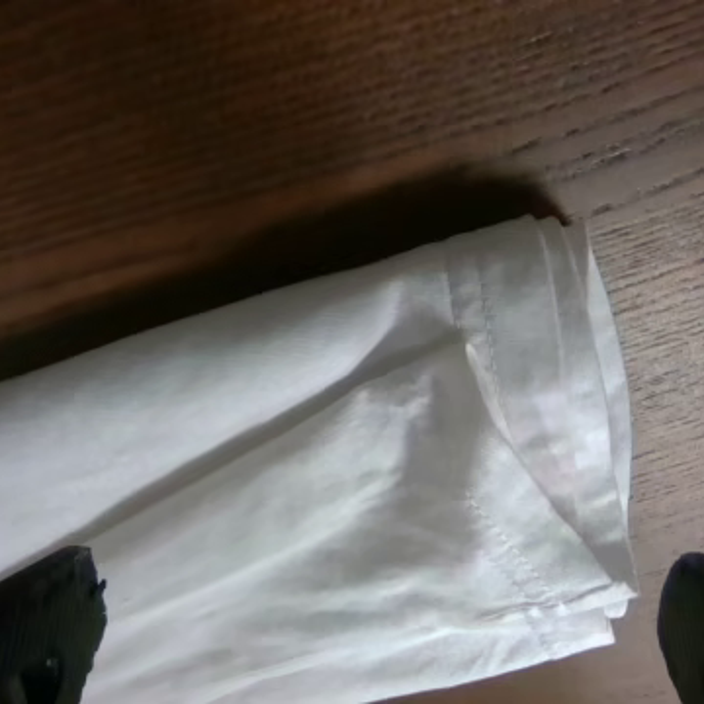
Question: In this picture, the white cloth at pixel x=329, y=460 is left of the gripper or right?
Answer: That's left.

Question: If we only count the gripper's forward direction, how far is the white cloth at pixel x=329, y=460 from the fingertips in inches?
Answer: Roughly 1.8 inches ahead of the tips.

